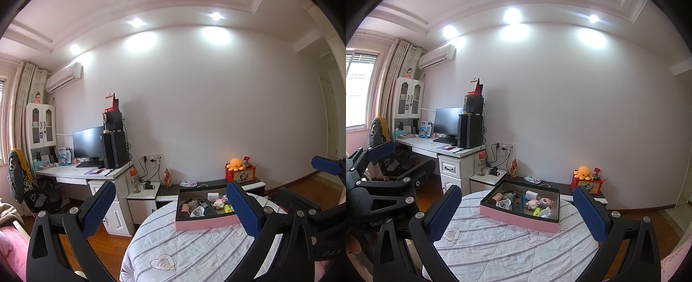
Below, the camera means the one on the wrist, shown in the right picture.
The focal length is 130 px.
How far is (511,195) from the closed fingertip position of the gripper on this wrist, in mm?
461

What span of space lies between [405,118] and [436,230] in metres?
2.475

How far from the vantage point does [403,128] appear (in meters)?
1.698

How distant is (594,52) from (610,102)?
68.8 centimetres

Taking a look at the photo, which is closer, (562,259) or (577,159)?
(562,259)

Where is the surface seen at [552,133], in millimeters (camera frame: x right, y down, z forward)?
(400, -173, 1434)

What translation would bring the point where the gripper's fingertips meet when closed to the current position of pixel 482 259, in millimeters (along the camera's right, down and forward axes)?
(-89, 245, 117)

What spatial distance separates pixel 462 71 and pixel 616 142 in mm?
2262

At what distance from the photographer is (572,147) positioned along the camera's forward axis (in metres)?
1.400

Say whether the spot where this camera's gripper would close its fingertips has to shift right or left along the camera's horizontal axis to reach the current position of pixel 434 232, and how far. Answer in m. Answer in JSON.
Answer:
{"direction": "left", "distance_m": 0.053}

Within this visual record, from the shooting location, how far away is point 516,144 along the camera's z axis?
1557mm

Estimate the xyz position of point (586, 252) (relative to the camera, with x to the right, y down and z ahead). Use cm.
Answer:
(20.6, 30.4, 26.2)

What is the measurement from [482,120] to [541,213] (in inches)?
52.12

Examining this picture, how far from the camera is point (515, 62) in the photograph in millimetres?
1408

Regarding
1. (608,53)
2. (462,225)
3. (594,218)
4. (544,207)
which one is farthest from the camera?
(608,53)

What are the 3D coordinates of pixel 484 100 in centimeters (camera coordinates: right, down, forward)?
(-39.7, -61.4, 157.6)

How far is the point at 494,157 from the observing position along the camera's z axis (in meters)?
1.641

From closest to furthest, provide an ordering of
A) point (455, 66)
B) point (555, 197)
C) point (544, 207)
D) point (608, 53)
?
point (544, 207)
point (555, 197)
point (608, 53)
point (455, 66)

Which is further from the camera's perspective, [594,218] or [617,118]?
[617,118]

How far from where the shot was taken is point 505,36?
1373 mm

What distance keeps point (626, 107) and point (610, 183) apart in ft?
3.175

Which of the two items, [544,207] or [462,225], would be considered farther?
[544,207]

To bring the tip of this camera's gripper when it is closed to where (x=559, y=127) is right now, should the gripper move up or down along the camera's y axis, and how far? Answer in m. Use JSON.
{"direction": "up", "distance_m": 0.275}

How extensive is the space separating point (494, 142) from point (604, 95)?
1.465 meters

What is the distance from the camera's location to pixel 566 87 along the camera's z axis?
4.320 ft

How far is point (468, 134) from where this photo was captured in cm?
132.2

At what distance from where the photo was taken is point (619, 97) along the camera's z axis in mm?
1160
